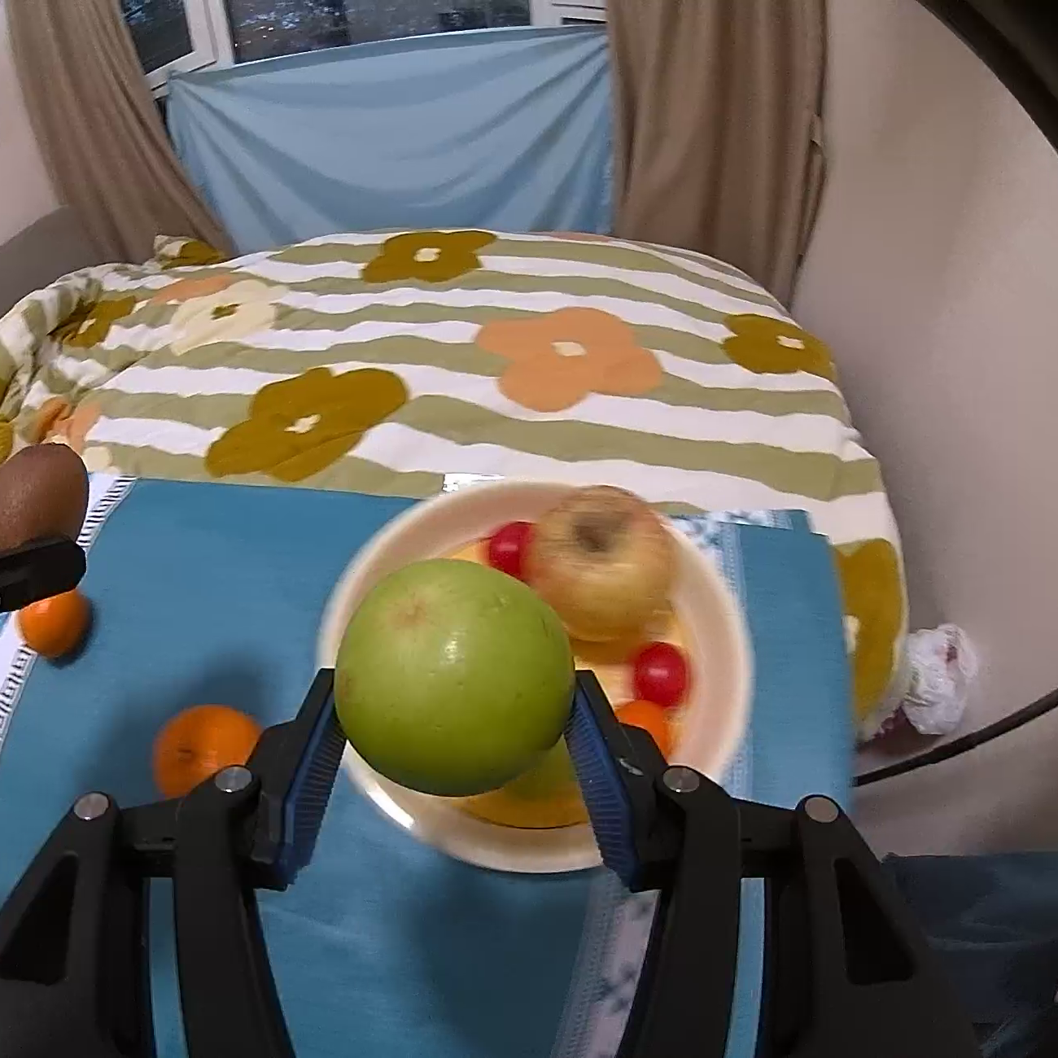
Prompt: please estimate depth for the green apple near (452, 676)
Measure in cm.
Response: Approximately 8.6cm.

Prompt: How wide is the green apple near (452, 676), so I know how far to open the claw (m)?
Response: Around 0.048m across.

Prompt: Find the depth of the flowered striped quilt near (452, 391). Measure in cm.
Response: It's about 66.0cm away.

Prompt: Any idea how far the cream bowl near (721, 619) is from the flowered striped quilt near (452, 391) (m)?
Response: Roughly 0.526m in a straight line.

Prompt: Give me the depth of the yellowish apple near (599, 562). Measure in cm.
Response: 20.4cm.

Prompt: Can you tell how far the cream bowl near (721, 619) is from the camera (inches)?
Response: Looks like 8.6in.

